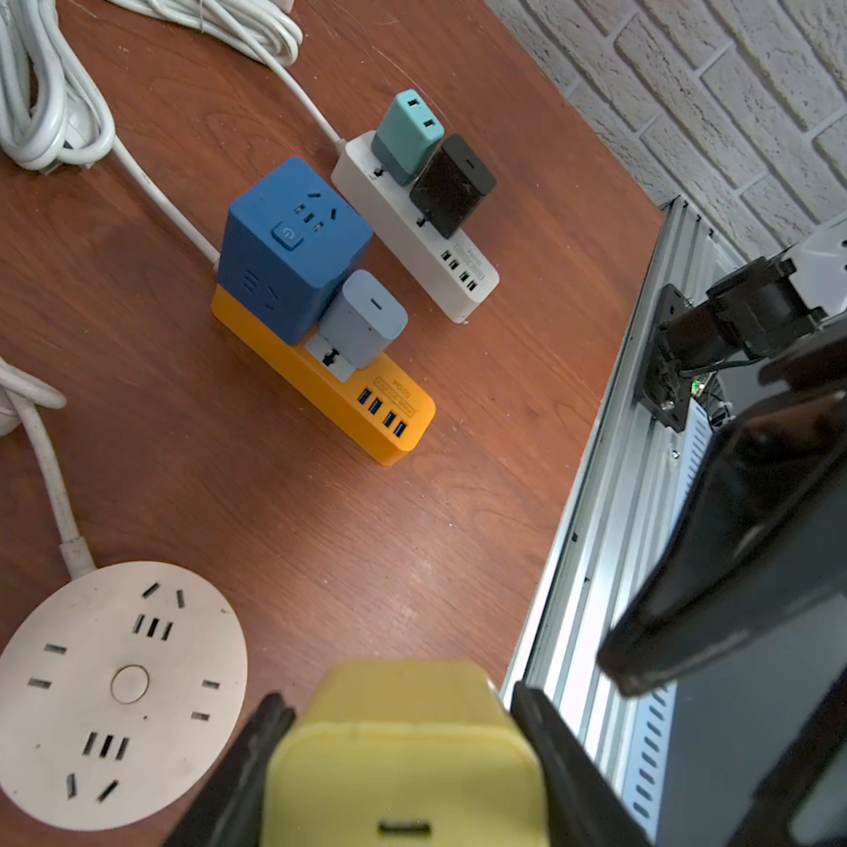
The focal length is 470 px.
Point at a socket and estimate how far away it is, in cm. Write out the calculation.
Position in the image: (447, 266)
Edges: (345, 147), (481, 302)
Size in the image = √((481 − 345)² + (302 − 147)²) = 206 px
Real size ≈ 15.3 cm
Distance = focal length × real size / size in the image = 470 × 15.3 / 206 = 34.9 cm
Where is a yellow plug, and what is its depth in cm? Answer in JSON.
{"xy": [381, 407], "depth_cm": 30.8}
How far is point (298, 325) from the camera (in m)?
0.270
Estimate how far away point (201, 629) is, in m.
0.225
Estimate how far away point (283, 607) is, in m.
0.273
